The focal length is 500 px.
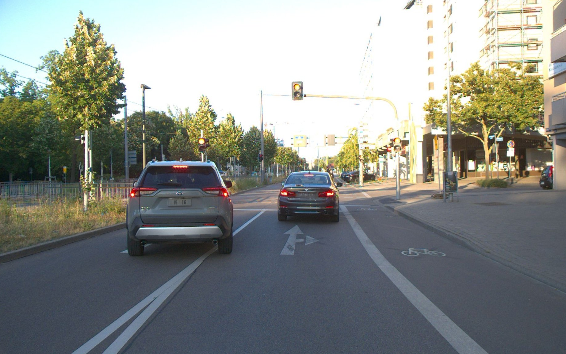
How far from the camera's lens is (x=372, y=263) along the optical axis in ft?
26.5

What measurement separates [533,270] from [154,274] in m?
5.64

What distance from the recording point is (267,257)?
8.65 metres

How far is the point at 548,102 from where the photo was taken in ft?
87.9

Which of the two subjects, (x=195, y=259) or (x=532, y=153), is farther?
(x=532, y=153)

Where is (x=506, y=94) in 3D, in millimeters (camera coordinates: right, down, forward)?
(19077, -6702, 42072)

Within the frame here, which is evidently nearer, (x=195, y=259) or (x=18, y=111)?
(x=195, y=259)

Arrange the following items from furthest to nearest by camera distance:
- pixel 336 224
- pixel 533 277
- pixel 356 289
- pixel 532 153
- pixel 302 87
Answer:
pixel 532 153, pixel 302 87, pixel 336 224, pixel 533 277, pixel 356 289

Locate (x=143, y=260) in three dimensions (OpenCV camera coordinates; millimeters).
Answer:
(-2347, 1335, 8332)

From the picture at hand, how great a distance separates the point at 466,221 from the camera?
493 inches

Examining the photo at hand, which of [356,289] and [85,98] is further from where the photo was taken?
[85,98]

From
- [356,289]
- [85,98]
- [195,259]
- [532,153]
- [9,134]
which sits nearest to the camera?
[356,289]

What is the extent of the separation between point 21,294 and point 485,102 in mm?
39886

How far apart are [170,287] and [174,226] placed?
176 cm

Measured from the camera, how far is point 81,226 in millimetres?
11903

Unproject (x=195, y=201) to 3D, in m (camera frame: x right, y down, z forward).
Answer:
(-1.43, 0.37, 8.10)

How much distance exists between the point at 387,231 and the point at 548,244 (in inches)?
154

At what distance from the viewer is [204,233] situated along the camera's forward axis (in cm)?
808

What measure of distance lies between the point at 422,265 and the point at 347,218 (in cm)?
762

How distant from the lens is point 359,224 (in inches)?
540

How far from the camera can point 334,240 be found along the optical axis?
10.7 meters

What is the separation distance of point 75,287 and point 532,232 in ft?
29.4

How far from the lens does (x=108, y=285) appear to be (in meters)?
6.54
